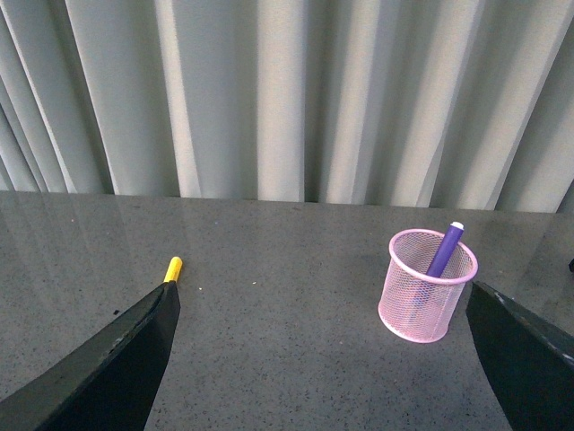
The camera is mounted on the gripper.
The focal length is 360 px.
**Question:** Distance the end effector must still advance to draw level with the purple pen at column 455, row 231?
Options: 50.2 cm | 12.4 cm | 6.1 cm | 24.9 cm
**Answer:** 24.9 cm

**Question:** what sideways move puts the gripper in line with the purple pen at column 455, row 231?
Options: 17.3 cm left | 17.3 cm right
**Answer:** 17.3 cm right

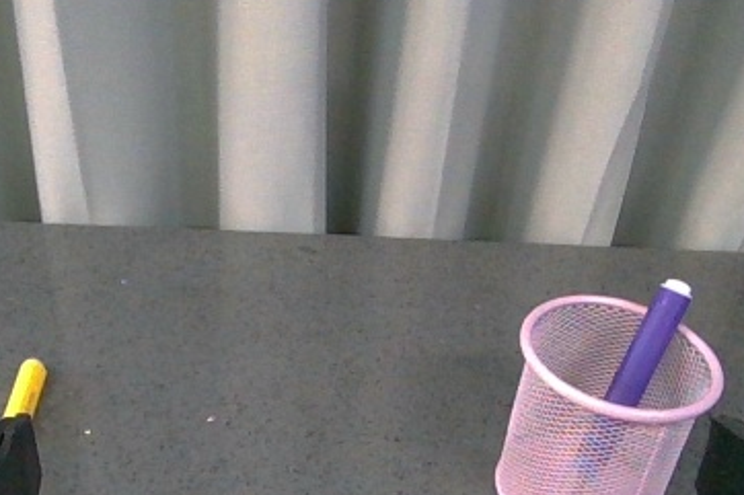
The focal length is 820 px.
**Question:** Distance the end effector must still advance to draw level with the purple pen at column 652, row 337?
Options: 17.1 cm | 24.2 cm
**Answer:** 24.2 cm

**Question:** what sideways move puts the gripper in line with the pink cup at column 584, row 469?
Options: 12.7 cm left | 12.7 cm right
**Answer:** 12.7 cm right

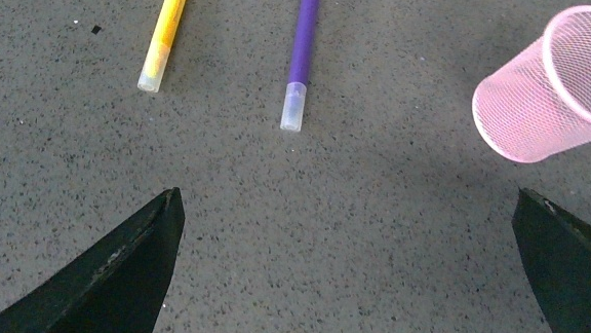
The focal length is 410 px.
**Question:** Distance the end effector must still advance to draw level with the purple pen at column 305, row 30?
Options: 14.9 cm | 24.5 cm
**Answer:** 24.5 cm

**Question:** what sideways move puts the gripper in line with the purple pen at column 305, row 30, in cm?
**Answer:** 0.9 cm left

